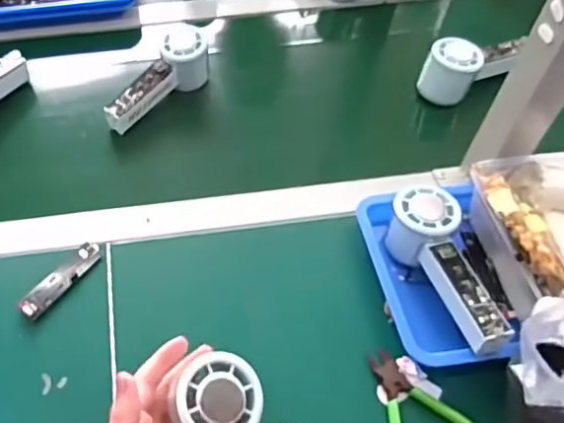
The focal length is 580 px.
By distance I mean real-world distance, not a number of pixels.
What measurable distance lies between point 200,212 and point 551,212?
0.33m

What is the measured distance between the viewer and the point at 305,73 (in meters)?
1.43

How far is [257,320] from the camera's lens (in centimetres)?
59.0

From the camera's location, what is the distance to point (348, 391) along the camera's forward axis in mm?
565

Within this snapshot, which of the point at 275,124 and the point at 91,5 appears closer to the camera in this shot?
the point at 91,5

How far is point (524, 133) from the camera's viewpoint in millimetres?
568

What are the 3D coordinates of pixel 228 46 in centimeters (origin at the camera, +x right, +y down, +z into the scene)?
(-12.8, -39.1, 135.5)

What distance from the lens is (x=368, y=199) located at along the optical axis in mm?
584

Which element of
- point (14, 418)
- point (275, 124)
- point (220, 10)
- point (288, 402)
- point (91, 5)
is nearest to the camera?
point (14, 418)

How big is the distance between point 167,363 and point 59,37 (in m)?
0.56

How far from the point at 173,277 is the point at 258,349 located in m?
0.11

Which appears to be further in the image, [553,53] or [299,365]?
[299,365]

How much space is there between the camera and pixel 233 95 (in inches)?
54.19

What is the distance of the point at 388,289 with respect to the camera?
0.54m

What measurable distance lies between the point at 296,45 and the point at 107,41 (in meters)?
0.69

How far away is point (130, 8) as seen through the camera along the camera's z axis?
78.3 centimetres

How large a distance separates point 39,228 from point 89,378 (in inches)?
6.33

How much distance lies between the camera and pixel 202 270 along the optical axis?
591 millimetres

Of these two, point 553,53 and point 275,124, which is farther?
point 275,124

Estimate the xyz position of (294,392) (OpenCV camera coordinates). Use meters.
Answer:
(0.010, 0.173, 0.567)

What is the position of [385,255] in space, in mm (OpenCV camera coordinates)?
(94, 41, 563)

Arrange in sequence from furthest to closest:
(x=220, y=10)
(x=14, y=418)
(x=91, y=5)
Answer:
(x=220, y=10)
(x=91, y=5)
(x=14, y=418)
